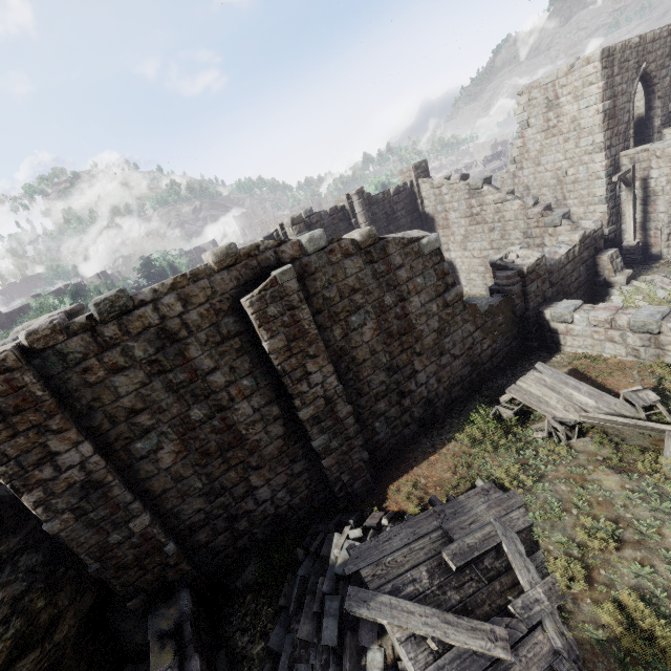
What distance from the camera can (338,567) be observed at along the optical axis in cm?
716

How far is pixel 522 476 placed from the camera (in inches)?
320

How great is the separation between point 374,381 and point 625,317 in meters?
7.91

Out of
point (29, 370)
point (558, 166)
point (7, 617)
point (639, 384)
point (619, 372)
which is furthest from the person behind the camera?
point (558, 166)

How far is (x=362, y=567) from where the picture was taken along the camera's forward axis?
610 cm

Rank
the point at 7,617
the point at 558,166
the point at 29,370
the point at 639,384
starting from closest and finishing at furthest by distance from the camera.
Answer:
1. the point at 29,370
2. the point at 7,617
3. the point at 639,384
4. the point at 558,166

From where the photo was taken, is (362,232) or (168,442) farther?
(362,232)

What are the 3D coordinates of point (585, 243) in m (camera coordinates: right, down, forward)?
(10.41, -3.82, 13.97)

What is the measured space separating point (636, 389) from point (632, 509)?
10.5ft

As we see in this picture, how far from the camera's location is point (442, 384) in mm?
11227

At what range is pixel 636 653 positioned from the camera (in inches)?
195

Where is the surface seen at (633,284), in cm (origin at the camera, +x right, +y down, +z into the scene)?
(1251, -213, 1407)

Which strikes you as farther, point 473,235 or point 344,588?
point 473,235

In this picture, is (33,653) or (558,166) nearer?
(33,653)

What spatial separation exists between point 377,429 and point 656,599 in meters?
6.29

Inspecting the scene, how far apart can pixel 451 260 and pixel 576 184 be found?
285 inches

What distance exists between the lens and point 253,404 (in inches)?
316

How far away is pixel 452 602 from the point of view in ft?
18.8

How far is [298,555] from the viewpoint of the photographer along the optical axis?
8211 mm

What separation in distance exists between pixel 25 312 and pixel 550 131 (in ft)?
182

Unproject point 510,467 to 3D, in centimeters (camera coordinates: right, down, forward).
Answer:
(446, 336, 858)

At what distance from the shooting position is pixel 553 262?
1314 centimetres

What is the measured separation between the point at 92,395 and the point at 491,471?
9347mm
